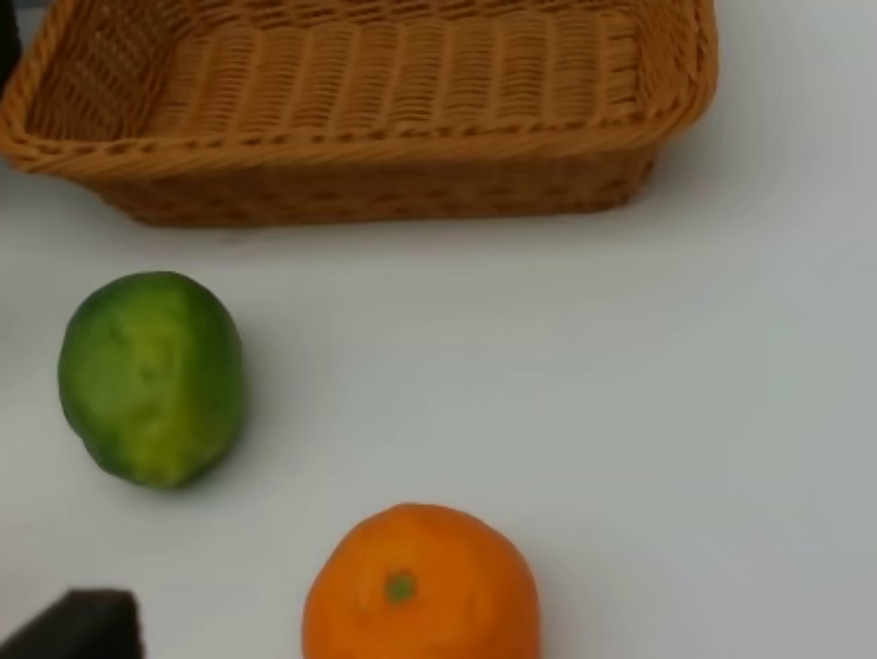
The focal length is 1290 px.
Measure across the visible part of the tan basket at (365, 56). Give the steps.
Actual size ≈ 29.7 cm
Edges: (9, 85), (717, 33)
Size in pixels = √((717 - 9)² + (85 - 33)²) = 710 px
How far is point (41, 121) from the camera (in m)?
0.547
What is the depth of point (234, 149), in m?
0.503
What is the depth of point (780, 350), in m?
0.495
